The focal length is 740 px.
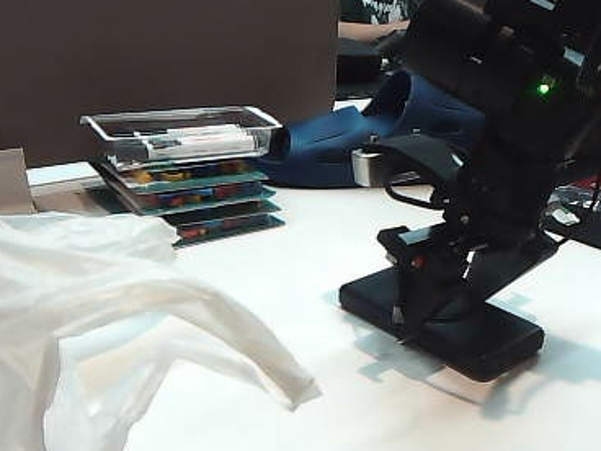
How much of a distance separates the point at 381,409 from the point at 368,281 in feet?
0.465

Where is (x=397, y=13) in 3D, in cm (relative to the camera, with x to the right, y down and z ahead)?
(29.4, -63.6, 225.8)

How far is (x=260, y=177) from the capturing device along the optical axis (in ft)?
2.369

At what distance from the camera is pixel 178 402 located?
0.437 metres

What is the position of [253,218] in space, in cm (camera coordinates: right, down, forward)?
(-4.4, -0.7, 71.1)

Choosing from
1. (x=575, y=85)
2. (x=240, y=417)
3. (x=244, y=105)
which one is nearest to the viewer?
(x=575, y=85)

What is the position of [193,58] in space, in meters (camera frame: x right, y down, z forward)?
(-0.120, -0.189, 0.860)

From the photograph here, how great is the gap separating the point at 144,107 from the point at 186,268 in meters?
0.292

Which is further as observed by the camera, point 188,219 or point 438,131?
point 438,131

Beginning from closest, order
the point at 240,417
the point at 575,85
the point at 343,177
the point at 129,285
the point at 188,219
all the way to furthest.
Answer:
the point at 129,285, the point at 575,85, the point at 240,417, the point at 188,219, the point at 343,177

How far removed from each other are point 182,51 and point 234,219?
253 mm

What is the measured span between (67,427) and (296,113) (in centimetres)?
71.8

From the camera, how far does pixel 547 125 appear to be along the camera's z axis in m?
0.396

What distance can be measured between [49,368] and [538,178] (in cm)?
29.8

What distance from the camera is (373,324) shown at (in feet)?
1.725

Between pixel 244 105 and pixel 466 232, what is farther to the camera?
pixel 244 105

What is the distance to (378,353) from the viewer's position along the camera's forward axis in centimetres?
49.0

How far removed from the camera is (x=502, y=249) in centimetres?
45.7

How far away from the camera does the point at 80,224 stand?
0.482 m

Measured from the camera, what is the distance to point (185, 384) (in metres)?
0.454

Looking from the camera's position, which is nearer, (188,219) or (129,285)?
(129,285)

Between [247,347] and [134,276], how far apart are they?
47mm

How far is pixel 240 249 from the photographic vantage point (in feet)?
2.158
